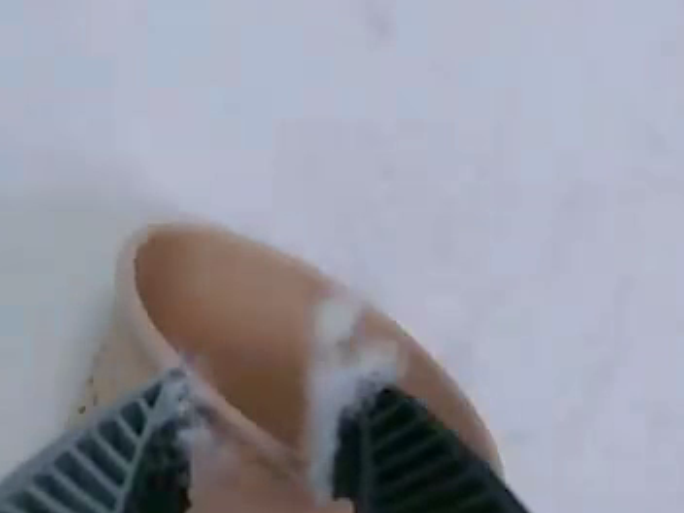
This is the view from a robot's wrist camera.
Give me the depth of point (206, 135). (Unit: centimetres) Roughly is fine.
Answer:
Approx. 17 centimetres
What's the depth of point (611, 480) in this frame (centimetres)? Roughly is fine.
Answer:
Approx. 19 centimetres
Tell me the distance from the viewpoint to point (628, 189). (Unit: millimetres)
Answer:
Approx. 176 millimetres
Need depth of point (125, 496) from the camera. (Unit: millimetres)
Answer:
Approx. 104 millimetres
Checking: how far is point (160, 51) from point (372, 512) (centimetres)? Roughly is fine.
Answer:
Approx. 10 centimetres
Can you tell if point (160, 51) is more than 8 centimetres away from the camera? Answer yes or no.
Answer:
Yes
